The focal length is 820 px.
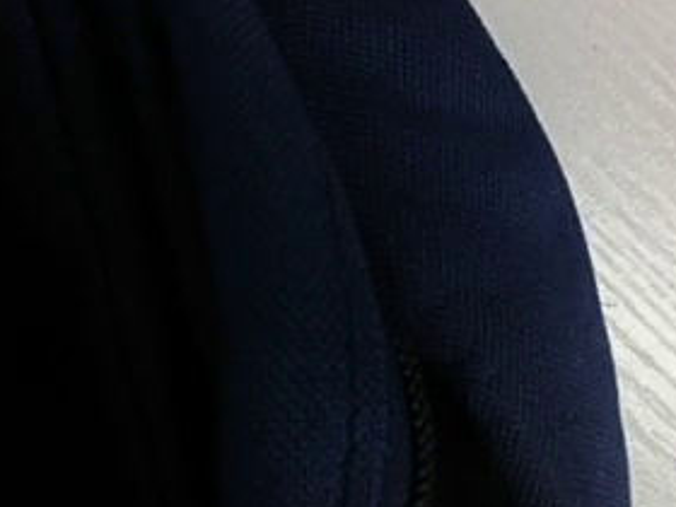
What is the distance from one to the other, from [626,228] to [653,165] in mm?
13

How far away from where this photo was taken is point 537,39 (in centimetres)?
14.8

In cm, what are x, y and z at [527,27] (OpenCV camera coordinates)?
(3.6, -4.2, 14.7)

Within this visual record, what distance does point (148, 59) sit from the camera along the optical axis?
115mm

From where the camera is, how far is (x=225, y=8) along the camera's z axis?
0.348 feet

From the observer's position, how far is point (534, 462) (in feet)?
0.348

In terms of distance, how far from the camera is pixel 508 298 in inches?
4.30

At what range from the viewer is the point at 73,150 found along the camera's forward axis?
0.117 meters

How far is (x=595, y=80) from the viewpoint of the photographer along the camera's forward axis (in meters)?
0.148

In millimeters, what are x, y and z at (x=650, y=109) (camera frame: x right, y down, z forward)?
(60, -27, 149)

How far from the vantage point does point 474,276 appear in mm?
109

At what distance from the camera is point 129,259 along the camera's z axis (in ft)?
0.378

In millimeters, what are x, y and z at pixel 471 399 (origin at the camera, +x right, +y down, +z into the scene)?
(18, 19, 107)
